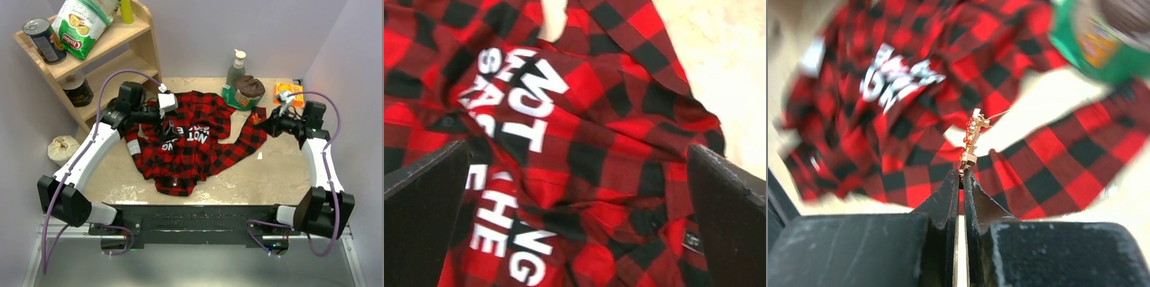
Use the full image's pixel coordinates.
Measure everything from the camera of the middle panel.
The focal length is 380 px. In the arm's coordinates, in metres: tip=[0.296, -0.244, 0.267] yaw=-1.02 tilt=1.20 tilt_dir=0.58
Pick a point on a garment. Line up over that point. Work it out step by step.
Garment: pixel (610, 96)
Going straight down, the gripper lands at: (597, 197)
Offset right in the picture ≈ 0.012 m
Offset up in the picture ≈ 0.100 m
Picture right, in the arm's axes = (cos(yaw), sin(yaw)) = (cos(-1.02), sin(-1.02)) = (0.523, -0.852)
Picture up, in the arm's axes = (-sin(yaw), cos(yaw)) = (0.852, 0.523)
Move = offset right * picture right + offset up * picture up = 0.012 * (0.523, -0.852) + 0.100 * (0.852, 0.523) = (0.091, 0.042) m
Goal = tip + move = (0.296, -0.244) + (0.091, 0.042) = (0.387, -0.202) m
Length of the move = sqrt(0.091^2 + 0.042^2) = 0.100 m
Lined up before moving (within 0.02 m)? 0.100 >= 0.02, so no
